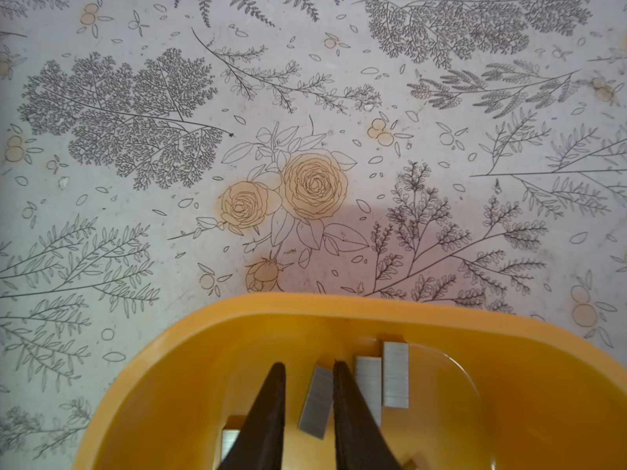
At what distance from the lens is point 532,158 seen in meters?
0.158

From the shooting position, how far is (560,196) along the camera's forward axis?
154 millimetres

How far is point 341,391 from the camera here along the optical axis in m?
0.078

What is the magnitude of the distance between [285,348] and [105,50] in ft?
0.686

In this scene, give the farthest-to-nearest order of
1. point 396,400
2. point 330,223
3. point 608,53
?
point 608,53
point 330,223
point 396,400

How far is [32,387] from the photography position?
0.131 meters

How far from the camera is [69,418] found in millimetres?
129

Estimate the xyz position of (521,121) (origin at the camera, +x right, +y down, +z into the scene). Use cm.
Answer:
(12.8, -6.6, 16.2)

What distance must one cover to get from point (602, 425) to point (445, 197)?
0.103 meters

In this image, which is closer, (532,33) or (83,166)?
(83,166)

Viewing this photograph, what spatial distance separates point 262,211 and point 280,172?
0.079 feet

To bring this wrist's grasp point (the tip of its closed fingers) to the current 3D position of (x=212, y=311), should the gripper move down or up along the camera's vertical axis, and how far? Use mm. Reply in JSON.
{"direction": "up", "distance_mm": 28}

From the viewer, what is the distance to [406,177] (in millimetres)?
154

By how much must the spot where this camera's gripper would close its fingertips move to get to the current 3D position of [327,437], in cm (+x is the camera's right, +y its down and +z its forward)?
(0.9, 4.0, 3.0)

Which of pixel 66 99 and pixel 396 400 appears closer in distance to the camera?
pixel 396 400

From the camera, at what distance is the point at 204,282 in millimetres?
142

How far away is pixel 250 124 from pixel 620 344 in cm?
23.0

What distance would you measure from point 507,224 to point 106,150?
237mm

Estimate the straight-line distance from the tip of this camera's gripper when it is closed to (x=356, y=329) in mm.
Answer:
44

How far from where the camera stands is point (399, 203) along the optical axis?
151 mm

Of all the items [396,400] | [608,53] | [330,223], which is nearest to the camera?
[396,400]

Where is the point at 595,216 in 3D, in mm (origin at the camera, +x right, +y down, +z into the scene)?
(160, -10, 152)

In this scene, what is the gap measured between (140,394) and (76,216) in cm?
12.3

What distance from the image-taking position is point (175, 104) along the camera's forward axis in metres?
0.161

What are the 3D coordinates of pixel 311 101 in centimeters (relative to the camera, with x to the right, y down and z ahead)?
(-0.1, -7.9, 16.3)

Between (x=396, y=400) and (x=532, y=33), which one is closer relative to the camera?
(x=396, y=400)

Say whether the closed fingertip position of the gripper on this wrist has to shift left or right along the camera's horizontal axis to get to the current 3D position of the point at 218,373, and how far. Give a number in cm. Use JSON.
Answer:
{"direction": "left", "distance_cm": 4.2}
